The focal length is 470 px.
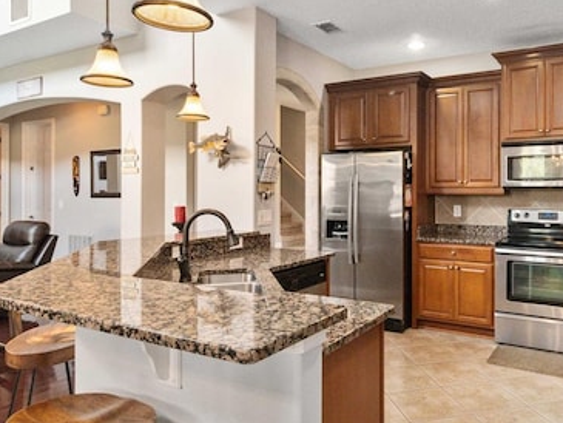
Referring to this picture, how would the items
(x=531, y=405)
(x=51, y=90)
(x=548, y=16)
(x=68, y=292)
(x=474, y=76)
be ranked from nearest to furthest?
(x=68, y=292) < (x=531, y=405) < (x=548, y=16) < (x=474, y=76) < (x=51, y=90)

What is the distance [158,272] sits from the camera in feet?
8.71

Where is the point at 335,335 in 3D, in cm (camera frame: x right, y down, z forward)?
(17, 37, 141)

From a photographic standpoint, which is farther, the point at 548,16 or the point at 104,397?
the point at 548,16

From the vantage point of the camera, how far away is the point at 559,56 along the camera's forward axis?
12.4 feet

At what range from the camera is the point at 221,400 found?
1.37 m

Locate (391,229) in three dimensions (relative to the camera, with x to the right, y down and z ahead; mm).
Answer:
(1058, 168, 4434)

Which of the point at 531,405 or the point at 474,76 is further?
the point at 474,76

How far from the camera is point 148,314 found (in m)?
1.20

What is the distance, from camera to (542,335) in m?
3.76

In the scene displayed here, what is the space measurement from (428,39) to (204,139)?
7.58 feet

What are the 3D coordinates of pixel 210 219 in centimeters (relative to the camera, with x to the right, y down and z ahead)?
(-62, 7, 444)

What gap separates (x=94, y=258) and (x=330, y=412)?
5.17 ft

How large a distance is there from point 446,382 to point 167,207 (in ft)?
15.0

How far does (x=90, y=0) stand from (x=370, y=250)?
3310 mm

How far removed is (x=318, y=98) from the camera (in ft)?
16.3

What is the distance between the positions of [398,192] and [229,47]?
1980 millimetres

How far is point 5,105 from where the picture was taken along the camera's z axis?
615 centimetres

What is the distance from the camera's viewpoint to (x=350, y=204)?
15.1 ft

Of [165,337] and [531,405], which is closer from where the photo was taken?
[165,337]

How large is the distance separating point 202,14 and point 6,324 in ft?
14.5

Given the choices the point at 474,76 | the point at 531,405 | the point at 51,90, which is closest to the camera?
the point at 531,405

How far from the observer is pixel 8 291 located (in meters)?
1.55
